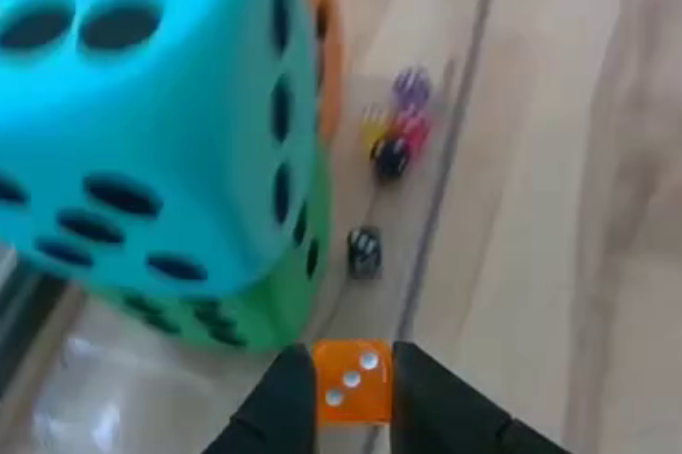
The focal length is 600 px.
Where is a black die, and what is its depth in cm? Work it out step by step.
Position in the image: (363, 236)
Edge pixels: (364, 227), (364, 278)
Apparent size = 278 - 227 = 51 px
Physical size ~ 2.3 cm
Distance from the camera = focal length * physical size / apparent size = 600 * 2.3 / 51 = 27.1 cm
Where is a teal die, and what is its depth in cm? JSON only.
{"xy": [102, 83], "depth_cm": 10.6}
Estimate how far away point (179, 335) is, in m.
0.249
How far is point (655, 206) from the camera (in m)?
0.254
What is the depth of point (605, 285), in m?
0.242
